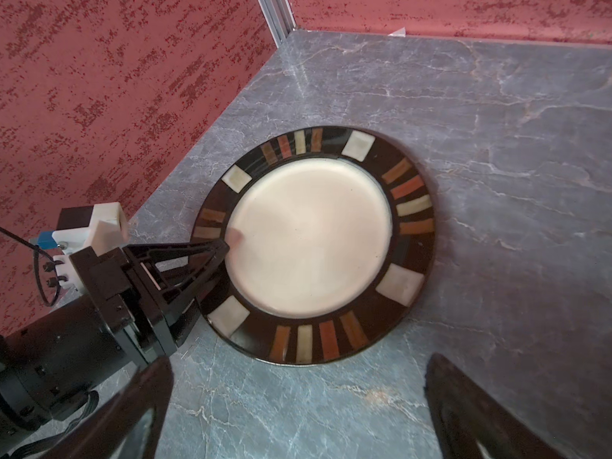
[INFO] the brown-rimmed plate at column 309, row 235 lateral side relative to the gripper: right
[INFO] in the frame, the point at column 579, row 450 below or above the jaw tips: below
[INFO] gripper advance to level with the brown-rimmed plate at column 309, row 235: 5.9 in
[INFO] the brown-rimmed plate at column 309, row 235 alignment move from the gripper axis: 0.5 in right; 1.1 in down
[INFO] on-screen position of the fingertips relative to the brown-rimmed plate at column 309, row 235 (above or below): below
